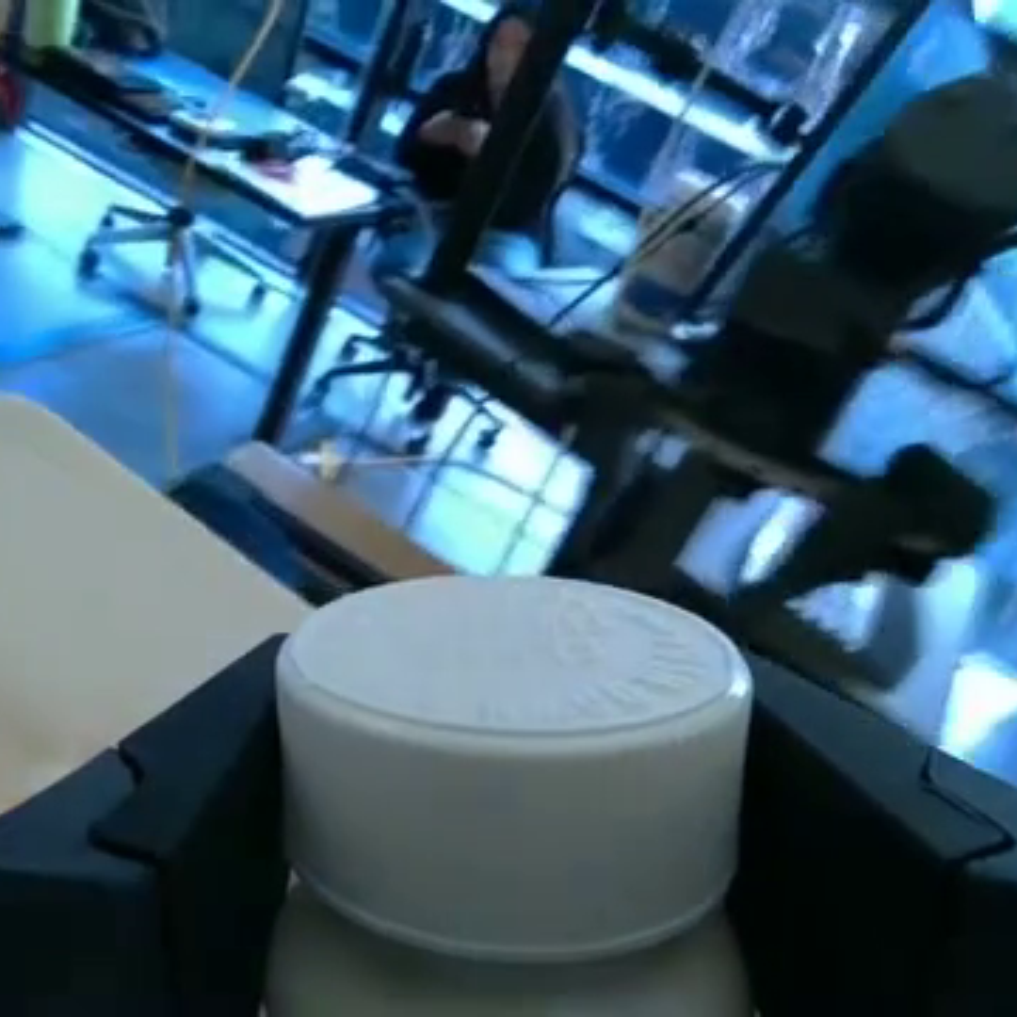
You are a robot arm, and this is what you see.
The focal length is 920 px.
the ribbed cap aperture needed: 40 mm
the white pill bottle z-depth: 73 mm
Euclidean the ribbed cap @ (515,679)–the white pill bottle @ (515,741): 10 mm
